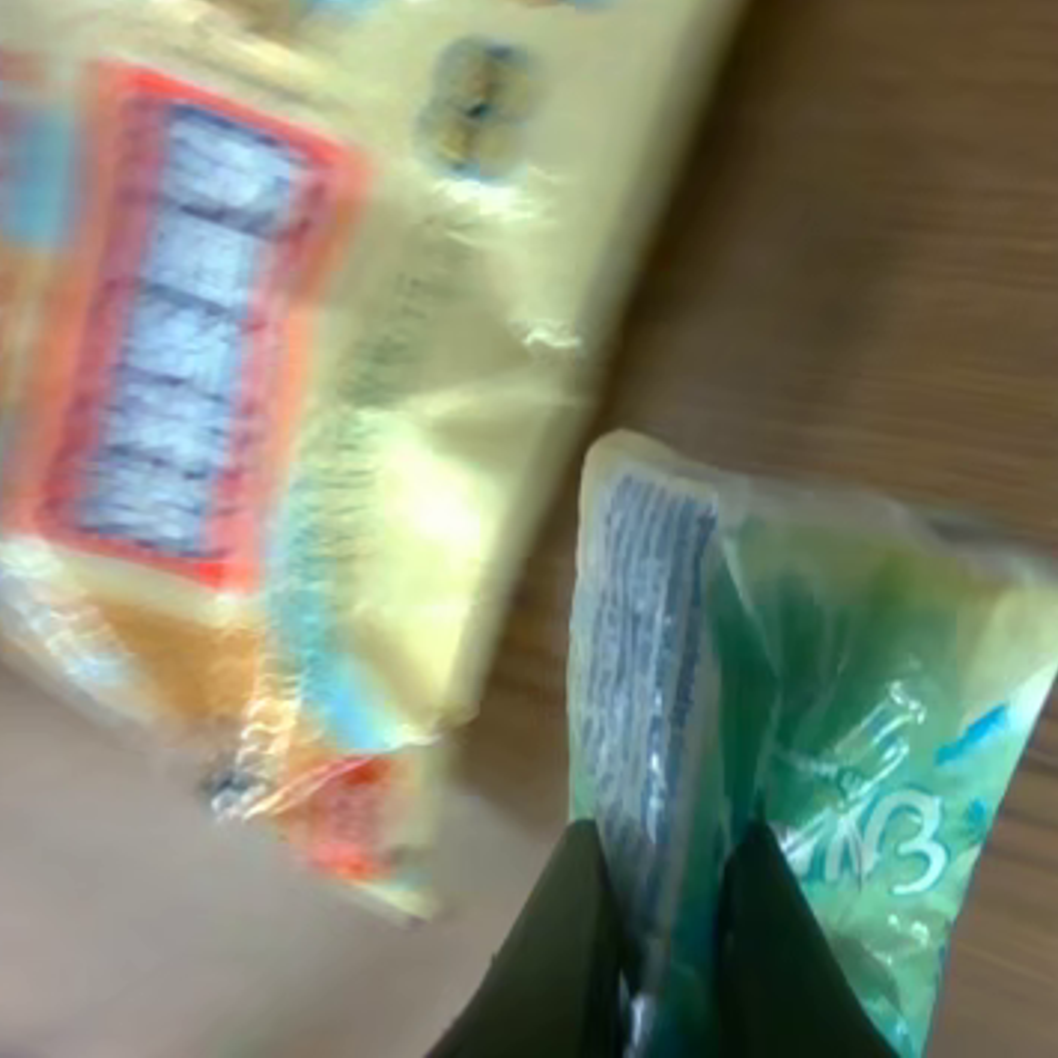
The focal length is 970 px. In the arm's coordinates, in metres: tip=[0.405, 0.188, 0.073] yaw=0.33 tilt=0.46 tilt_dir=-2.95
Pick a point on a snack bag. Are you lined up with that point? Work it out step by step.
Snack bag: pixel (761, 704)
Going straight down, the gripper lands at: (875, 573)
Gap right in the image ≈ 0.007 m, ignoring height (the point only appears left of the landing spot because of the viewpoint)
Gap up in the image ≈ 0.019 m, ignoring height (the point only appears below the landing spot because of the viewpoint)
Image right, in the arm's axes = (cos(yaw), sin(yaw)) = (cos(0.33), sin(0.33)) = (0.946, 0.324)
Image up, in the arm's axes = (-sin(yaw), cos(yaw)) = (-0.324, 0.946)
Move = gap right × image right + gap up × image up = 0.007 × (0.946, 0.324) + 0.019 × (-0.324, 0.946) = (0.000, 0.020) m
New position = tip + move = (0.405, 0.188) + (0.000, 0.020) = (0.405, 0.208) m
Distance to move = √(0.000² + 0.020²) = 0.02000 m
Lined up (within 0.02 m)? 0.02000 ≥ 0.02, so no
